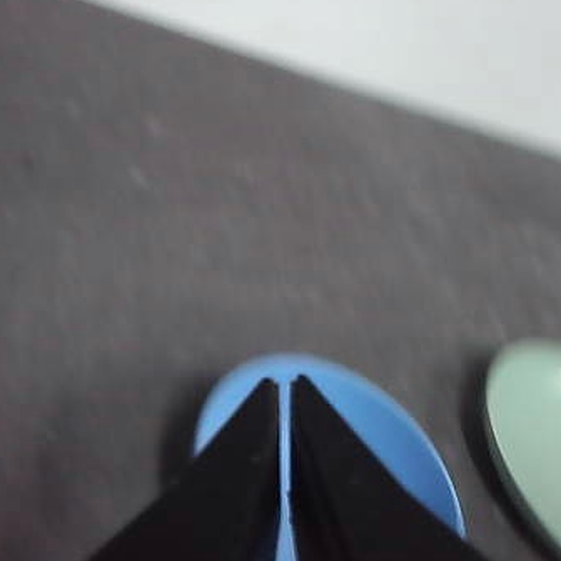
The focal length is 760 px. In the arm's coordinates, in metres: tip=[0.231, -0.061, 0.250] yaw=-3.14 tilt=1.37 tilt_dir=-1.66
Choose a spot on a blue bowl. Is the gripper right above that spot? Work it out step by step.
Blue bowl: pixel (408, 459)
Where the gripper would land: below the image
Error right in the image ≈ 0.148 m
Error up in the image ≈ 0.175 m
Image right, in the arm's axes = (cos(yaw), sin(yaw)) = (cos(-3.14), sin(-3.14)) = (-1.000, -0.002)
Image up, in the arm's axes = (-sin(yaw), cos(yaw)) = (0.002, -1.000)
Move = error right * image right + error up * image up = 0.148 * (-1.000, -0.002) + 0.175 * (0.002, -1.000) = (-0.148, -0.175) m
Goal = tip + move = (0.231, -0.061) + (-0.148, -0.175) = (0.083, -0.236) m
Length of the move = sqrt((-0.148)^2 + (-0.175)^2) = 0.229 m
Lined up (within 0.02 m)? 0.229 >= 0.02, so no
